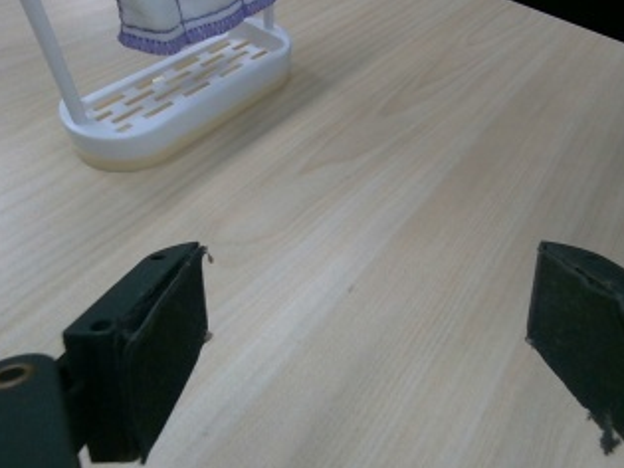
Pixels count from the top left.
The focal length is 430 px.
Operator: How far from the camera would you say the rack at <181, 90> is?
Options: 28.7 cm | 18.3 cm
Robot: 28.7 cm
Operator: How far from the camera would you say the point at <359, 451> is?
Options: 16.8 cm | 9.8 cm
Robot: 16.8 cm
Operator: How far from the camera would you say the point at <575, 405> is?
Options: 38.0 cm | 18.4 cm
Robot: 18.4 cm
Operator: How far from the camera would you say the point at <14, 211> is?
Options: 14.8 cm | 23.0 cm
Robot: 23.0 cm
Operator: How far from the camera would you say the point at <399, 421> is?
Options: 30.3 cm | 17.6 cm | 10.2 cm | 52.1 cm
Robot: 17.6 cm
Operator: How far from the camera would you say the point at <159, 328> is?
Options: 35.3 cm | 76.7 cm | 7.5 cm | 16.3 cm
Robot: 7.5 cm
